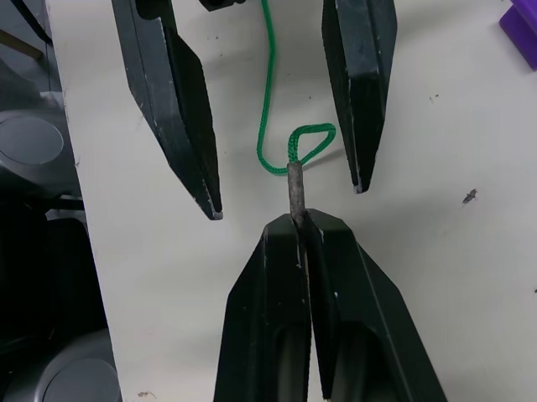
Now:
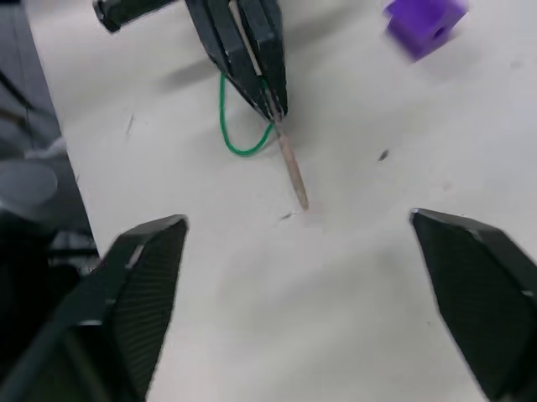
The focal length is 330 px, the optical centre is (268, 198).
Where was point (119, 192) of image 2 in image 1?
[125, 191]
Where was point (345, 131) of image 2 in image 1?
[425, 157]
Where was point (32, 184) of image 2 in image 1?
[35, 142]
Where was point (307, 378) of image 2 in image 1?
out of view
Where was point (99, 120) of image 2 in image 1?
[109, 92]
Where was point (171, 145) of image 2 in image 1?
hidden
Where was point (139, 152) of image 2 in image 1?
[155, 143]
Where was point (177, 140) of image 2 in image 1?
hidden
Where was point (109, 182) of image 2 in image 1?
[114, 177]
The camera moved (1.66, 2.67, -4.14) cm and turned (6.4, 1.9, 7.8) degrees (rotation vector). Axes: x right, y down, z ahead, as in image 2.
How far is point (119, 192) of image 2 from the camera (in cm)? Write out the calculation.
In image 1: (125, 191)
Lens distortion: small
Corrected for the turn = (125, 191) rotated by (-6.4, -1.9, -7.8) degrees = (114, 249)
Shift in y = 249 - 192 = 57 px
Pixels from centre = 249 - 198 = 51 px
Depth = (focal length · move down - pixels from centre · move ahead) / shift = (330 · 2.67 - 51 · (-4.14)) / 57 = (881.1 - (-211.14)) / 57 = 1092.24 / 57 = 19.2 cm
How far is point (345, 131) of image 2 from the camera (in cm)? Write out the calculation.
In image 1: (425, 157)
Lens distortion: small
Corrected for the turn = (425, 157) rotated by (-6.4, -1.9, -7.8) degrees = (406, 175)
Shift in x = 406 - 345 = 61 px
Pixels from centre = 406 - 268 = 138 px
Depth = (focal length · move right - pixels from centre · move ahead) / shift = (330 · 1.66 - 138 · (-4.14)) / 61 = (547.8 - (-571.32)) / 61 = 1119.12 / 61 = 18.3 cm
